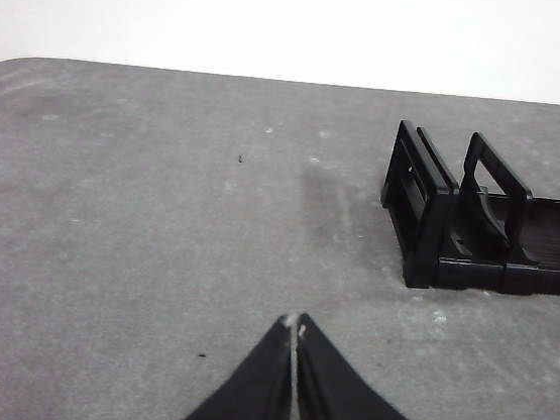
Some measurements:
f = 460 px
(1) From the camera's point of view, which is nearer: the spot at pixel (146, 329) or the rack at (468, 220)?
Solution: The spot at pixel (146, 329).
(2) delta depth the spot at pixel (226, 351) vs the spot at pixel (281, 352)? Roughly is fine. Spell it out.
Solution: Sixteen centimetres.
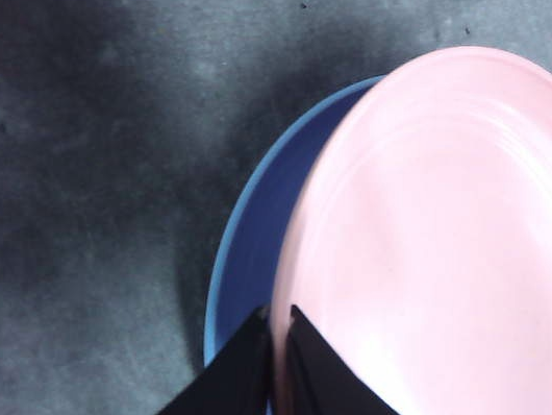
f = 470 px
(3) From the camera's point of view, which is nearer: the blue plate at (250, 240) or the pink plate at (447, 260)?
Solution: The pink plate.
